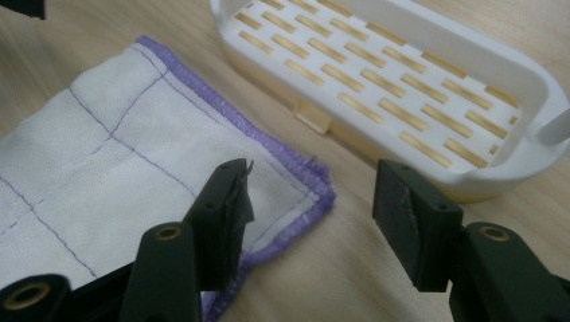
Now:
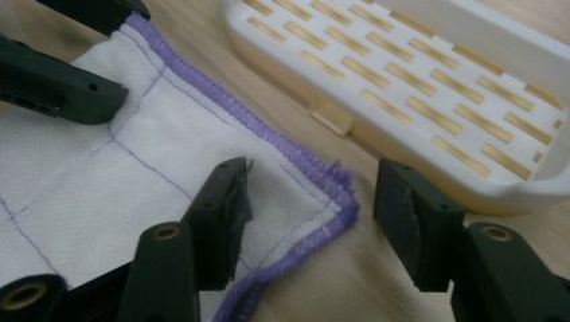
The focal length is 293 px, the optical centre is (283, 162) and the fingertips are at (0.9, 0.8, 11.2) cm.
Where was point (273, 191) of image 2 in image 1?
[260, 183]
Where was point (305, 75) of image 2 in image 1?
[289, 82]
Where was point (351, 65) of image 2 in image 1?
[330, 71]
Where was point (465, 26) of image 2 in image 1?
[431, 35]
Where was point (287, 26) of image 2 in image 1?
[274, 38]
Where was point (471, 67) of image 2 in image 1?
[437, 71]
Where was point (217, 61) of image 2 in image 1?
[212, 69]
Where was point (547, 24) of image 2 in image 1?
[512, 31]
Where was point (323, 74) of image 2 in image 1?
[305, 80]
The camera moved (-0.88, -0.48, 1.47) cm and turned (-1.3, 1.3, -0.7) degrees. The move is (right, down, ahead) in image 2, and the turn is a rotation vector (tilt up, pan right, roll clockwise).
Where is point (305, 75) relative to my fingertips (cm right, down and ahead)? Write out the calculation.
In image 1: (289, 82)
Lens distortion: small
Without the rotation = (289, 82) rotated by (1.3, -1.3, 0.7) degrees = (283, 75)
Disparity in x = 283 - 305 = -22 px
Pixels from centre = 283 - 283 = 0 px
Depth = (focal length · move right - pixels from centre · move ahead) / disparity = (293 · (-0.88) - 0 · 1.47) / (-22) = (-257.84 - 0) / (-22) = -257.84 / (-22) = 11.7 cm
Right of the camera = (x - centre x) · depth / focal length = (305 - 283) · 11.7 / 293 = 0.9 cm
Down from the camera = (y - centre y) · depth / focal length = (75 - 162) · 11.7 / 293 = -3.5 cm
Offset = (right, down, depth) - fingertips = (0.9, -3.5, 11.7) - (0.9, 0.8, 11.2) = (0.0, -4.3, 0.5) cm
Between the fingers? no
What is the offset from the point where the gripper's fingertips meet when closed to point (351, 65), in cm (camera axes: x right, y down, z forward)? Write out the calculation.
In image 1: (330, 71)
Lens distortion: small
Without the rotation = (330, 71) rotated by (1.3, -1.3, 0.7) degrees = (325, 65)
Disparity in x = 325 - 351 = -26 px
Pixels from centre = 325 - 283 = 42 px
Depth = (focal length · move right - pixels from centre · move ahead) / disparity = (293 · (-0.88) - 42 · 1.47) / (-26) = (-257.84 - 61.74) / (-26) = -319.58 / (-26) = 12.3 cm
Right of the camera = (x - centre x) · depth / focal length = (351 - 283) · 12.3 / 293 = 2.9 cm
Down from the camera = (y - centre y) · depth / focal length = (65 - 162) · 12.3 / 293 = -4.1 cm
Offset = (right, down, depth) - fingertips = (2.9, -4.1, 12.3) - (0.9, 0.8, 11.2) = (2.0, -4.9, 1.1) cm
Between the fingers? no
